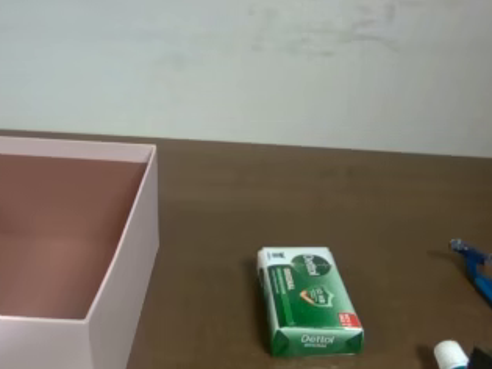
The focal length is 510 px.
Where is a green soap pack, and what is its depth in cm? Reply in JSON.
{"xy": [314, 321], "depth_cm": 31.5}
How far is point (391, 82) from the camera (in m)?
0.58
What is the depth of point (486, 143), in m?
0.60
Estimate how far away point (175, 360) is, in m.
0.32
